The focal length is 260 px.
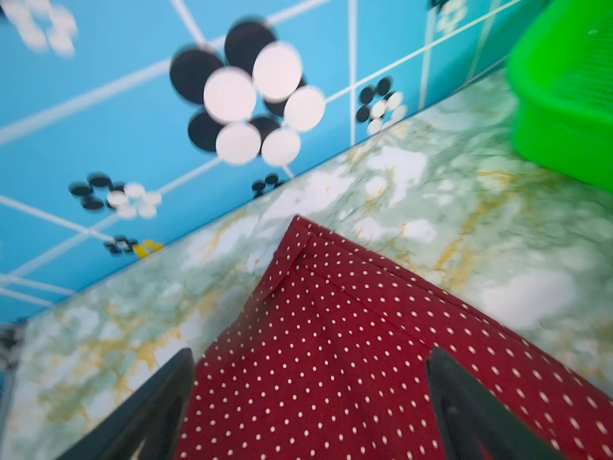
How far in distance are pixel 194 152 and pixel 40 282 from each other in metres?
0.278

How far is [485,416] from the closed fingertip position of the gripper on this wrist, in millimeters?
55

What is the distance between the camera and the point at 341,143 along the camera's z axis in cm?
38.9

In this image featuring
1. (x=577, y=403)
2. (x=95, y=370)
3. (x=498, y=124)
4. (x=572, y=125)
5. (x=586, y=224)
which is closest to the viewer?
(x=577, y=403)

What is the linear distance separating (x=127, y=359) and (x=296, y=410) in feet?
0.683

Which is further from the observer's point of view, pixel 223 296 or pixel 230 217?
pixel 230 217

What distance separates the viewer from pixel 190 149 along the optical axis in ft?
1.002

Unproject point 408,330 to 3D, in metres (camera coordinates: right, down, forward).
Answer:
(0.094, 0.085, 0.242)

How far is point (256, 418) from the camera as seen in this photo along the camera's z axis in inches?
9.41

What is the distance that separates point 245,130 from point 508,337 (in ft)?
1.088

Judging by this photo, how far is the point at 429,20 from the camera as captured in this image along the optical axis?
31.0 centimetres

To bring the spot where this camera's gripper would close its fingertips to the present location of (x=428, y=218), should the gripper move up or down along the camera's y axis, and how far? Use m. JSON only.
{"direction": "up", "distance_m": 0.059}

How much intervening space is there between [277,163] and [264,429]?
288 mm

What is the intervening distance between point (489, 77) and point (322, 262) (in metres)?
0.365

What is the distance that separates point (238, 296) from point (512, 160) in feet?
1.185

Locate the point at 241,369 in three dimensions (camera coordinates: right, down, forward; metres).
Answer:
(-0.064, 0.129, 0.263)

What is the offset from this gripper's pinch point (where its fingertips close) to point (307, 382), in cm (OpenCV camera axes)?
(0.1, 8.5, 14.7)

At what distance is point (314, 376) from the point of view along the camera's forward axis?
0.806 feet

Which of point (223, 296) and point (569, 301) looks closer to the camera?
point (569, 301)

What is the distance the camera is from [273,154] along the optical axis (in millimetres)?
356

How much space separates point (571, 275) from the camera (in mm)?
240

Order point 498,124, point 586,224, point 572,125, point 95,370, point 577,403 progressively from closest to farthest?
point 577,403 → point 572,125 → point 586,224 → point 95,370 → point 498,124

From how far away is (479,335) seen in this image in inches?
8.87

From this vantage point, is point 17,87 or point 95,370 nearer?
point 17,87

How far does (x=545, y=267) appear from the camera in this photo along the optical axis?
24.8cm

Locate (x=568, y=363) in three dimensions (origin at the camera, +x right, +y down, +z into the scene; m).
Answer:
(0.211, 0.101, 0.214)

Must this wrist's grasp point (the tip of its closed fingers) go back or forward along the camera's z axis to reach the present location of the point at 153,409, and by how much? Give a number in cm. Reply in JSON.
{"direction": "back", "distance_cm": 2.2}
